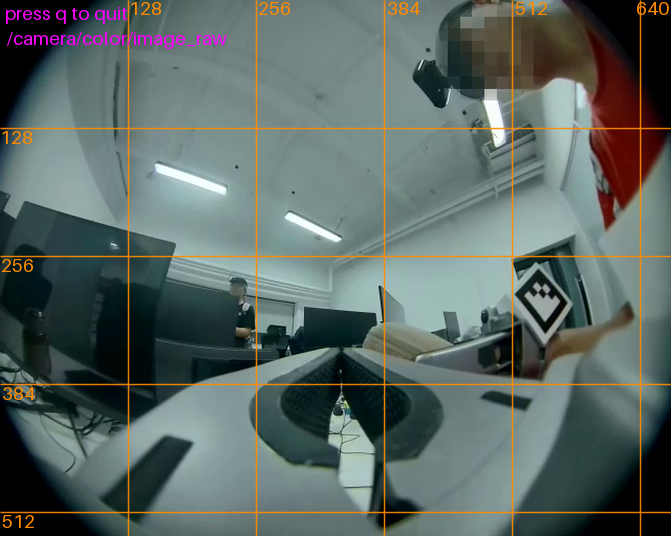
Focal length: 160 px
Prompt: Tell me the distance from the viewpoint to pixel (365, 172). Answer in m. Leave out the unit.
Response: 2.33

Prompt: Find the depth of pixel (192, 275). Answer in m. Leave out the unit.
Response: 2.39

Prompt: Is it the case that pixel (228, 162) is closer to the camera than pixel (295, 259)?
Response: yes

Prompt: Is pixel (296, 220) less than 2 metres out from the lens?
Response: no

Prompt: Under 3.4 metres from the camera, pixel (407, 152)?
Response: yes

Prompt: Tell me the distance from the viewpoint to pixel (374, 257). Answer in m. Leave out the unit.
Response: 3.38

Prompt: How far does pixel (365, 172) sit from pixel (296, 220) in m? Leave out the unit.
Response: 1.39

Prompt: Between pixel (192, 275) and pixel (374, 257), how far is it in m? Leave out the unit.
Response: 3.72

